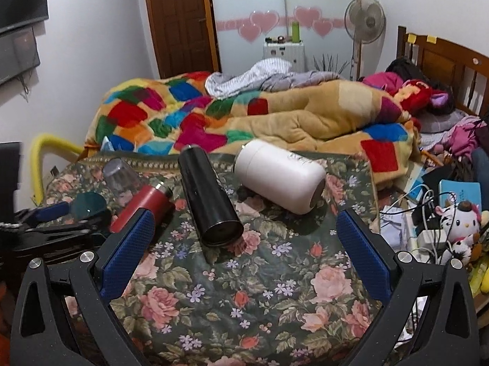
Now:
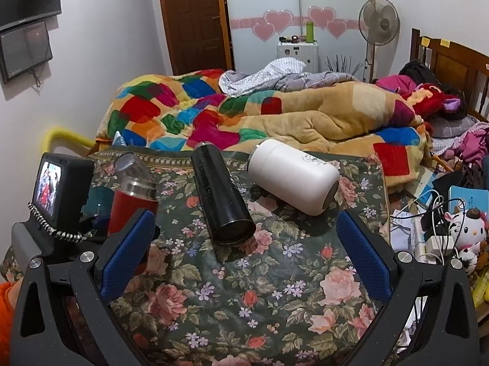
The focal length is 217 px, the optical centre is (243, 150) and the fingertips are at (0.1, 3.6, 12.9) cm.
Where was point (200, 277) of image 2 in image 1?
[191, 279]
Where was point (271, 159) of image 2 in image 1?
[256, 160]
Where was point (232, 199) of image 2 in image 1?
[219, 201]
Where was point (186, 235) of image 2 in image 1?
[176, 238]
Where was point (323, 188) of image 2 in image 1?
[310, 186]
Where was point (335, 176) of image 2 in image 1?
[321, 174]
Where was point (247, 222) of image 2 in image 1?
[235, 223]
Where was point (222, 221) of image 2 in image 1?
[210, 223]
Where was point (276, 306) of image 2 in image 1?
[267, 305]
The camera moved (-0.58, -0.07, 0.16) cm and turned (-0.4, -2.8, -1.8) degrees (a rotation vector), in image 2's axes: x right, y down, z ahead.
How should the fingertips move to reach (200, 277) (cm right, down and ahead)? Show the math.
Same point in image 1: (191, 279)
Lens distortion: too large to triangulate
Depth by eye ≈ 25.7 cm
Right of the camera ≈ -5.8 cm
Down from the camera ≈ 17.5 cm
From the fingertips = (right, down, depth) - fingertips = (-5.8, 17.5, 25.7) - (0.1, 3.6, 12.9) = (-5.9, 13.9, 12.8) cm
Is that point where the fingertips would close? no
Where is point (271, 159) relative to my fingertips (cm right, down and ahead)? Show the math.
Same point in image 1: (256, 160)
Lens distortion: small
With the camera's turn undone = (256, 160) rotated by (0.4, 2.8, 1.8) degrees = (266, 159)
Disparity in x = 266 - 271 = -5 px, too small to triangulate
Depth by eye ≈ 32.4 cm
Right of the camera = (x - centre x) × depth / focal length = (271 - 243) × 32.4 / 217 = 4.2 cm
Down from the camera = (y - centre y) × depth / focal length = (159 - 150) × 32.4 / 217 = 1.3 cm
From the fingertips = (right, down, depth) - fingertips = (4.2, 1.3, 32.4) - (0.1, 3.6, 12.9) = (4.1, -2.3, 19.5) cm
Is that point where the fingertips would close? no
